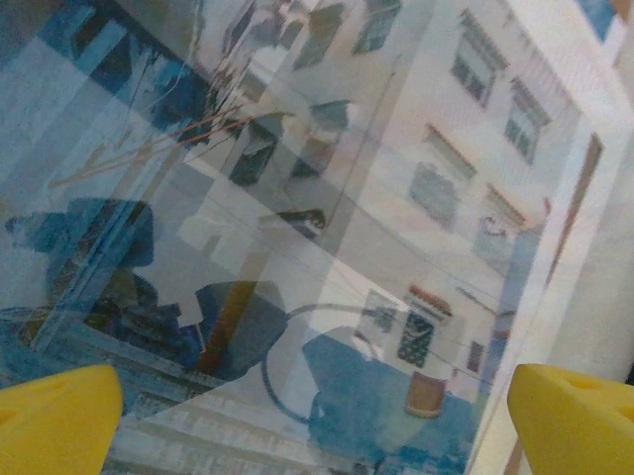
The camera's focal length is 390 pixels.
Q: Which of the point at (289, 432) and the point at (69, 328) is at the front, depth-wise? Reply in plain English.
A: The point at (69, 328) is closest.
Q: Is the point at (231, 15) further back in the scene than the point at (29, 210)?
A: Yes.
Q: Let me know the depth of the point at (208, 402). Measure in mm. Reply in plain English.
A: Roughly 135 mm from the viewpoint.
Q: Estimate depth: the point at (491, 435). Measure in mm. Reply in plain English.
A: That's 201 mm.
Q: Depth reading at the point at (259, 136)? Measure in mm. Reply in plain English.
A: Depth: 145 mm.
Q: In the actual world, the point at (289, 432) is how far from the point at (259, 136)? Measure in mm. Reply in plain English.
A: My estimate is 114 mm.
